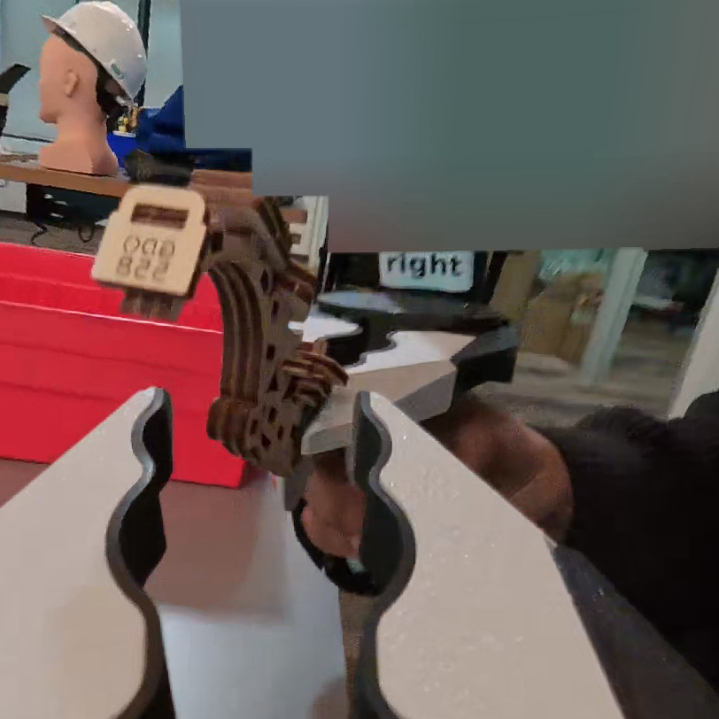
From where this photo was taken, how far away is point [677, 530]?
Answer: 33.7 centimetres
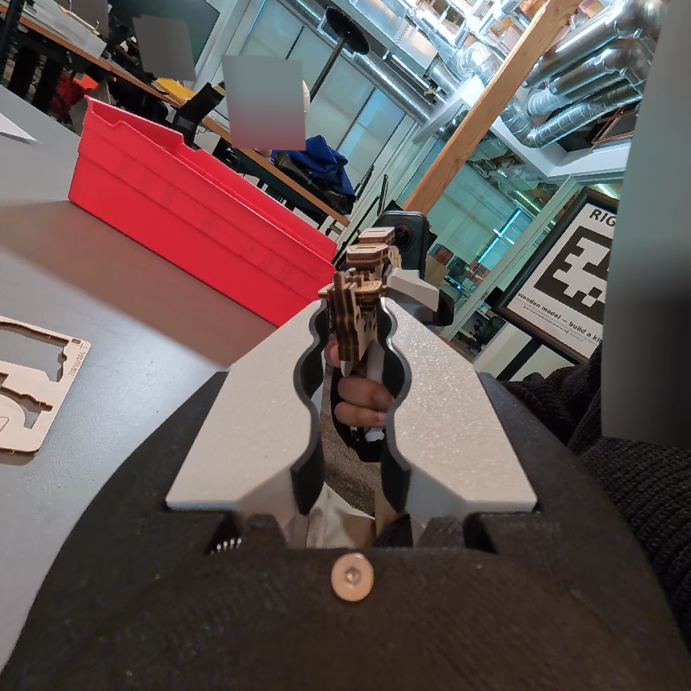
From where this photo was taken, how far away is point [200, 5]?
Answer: 467.4 centimetres
